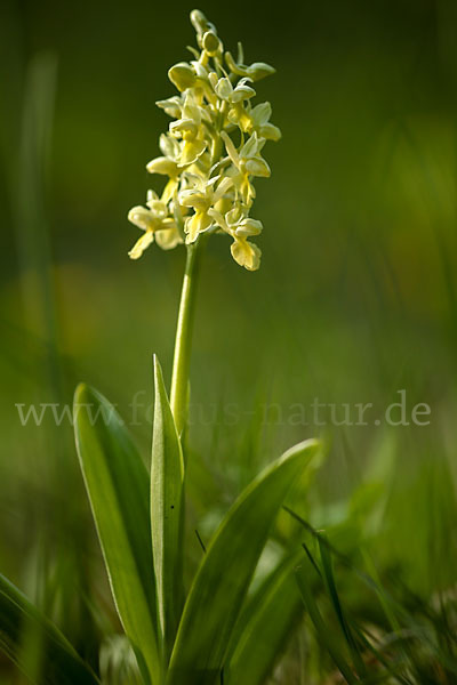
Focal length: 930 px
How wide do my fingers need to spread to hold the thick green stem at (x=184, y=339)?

0.6 cm

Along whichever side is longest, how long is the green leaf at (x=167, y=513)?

10.3 cm

